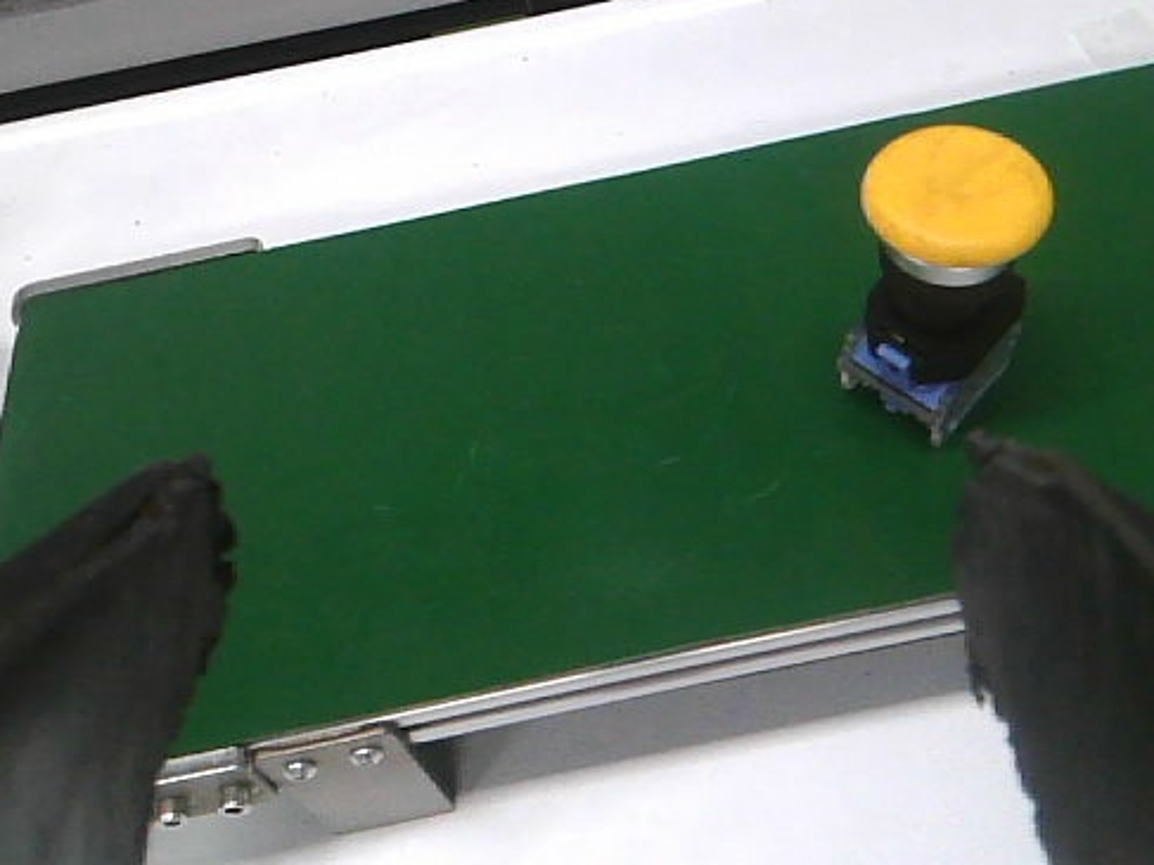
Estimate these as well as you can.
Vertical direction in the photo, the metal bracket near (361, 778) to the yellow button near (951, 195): up.
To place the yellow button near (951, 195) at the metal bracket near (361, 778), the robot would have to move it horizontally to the left in the image.
